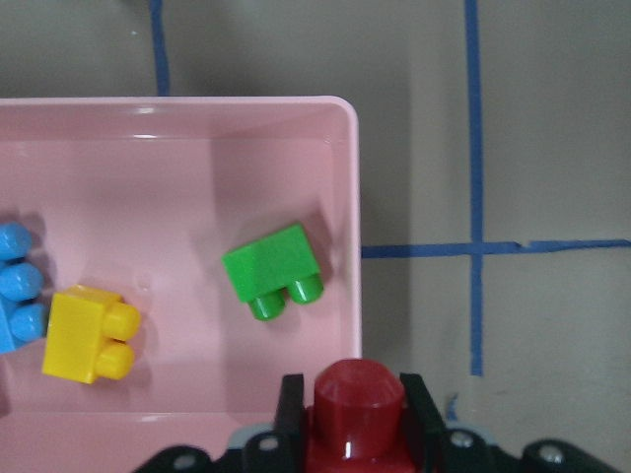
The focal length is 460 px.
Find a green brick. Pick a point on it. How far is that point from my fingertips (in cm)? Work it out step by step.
Where the fingertips would meet: at (351, 401), depth: about 16.0 cm
Green brick: at (274, 263), depth: about 33.0 cm
Ahead = object depth - fingertip depth = 33.0 - 16.0 = 17.0 cm
Right of the fingertips: about -4.3 cm
Down from the fingertips: about -3.8 cm
Distance = sqrt(ahead^2 + right^2 + down^2) = sqrt(17.0^2 + (-4.3)^2 + (-3.8)^2) = 17.9 cm
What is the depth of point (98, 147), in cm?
35.7
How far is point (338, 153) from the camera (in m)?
0.331
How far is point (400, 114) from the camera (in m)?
0.355
